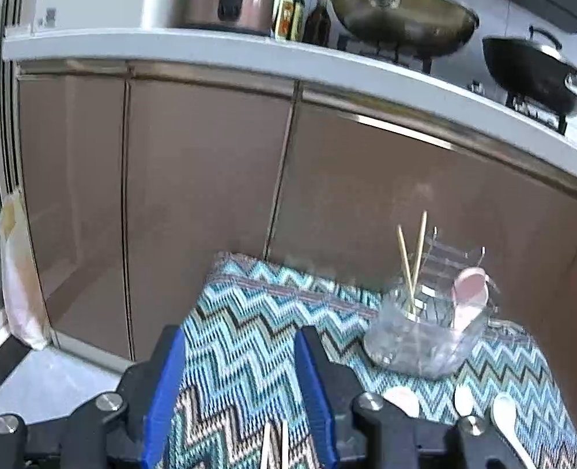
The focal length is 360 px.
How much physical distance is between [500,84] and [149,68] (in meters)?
0.76

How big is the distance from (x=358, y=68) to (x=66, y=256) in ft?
2.15

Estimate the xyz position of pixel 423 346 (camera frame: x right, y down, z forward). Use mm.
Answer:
(165, 132, 390)

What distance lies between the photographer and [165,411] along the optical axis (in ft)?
0.26

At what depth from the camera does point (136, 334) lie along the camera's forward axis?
0.71 metres

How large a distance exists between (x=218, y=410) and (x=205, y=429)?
26 millimetres

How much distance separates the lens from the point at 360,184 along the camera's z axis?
0.50 meters

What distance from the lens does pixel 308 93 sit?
0.45 metres

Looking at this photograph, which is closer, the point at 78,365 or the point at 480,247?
the point at 480,247

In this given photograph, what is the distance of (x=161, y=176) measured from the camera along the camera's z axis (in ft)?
1.75

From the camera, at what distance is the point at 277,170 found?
0.51m

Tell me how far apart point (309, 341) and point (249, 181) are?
432 mm

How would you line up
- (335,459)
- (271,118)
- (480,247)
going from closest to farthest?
(335,459), (271,118), (480,247)

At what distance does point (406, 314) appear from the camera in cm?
37.8

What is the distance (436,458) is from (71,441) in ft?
0.27

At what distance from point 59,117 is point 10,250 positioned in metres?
0.41

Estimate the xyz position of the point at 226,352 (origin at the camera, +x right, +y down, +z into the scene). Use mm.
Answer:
(-69, 136, 389)

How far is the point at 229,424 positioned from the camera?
0.30m

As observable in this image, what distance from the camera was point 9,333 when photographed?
780 mm

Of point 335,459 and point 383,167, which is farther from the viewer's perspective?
point 383,167

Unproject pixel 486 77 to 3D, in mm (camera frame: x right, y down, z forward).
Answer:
(613, -468, 874)

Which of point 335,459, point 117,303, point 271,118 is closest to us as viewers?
point 335,459

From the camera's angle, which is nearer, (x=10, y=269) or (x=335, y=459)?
(x=335, y=459)
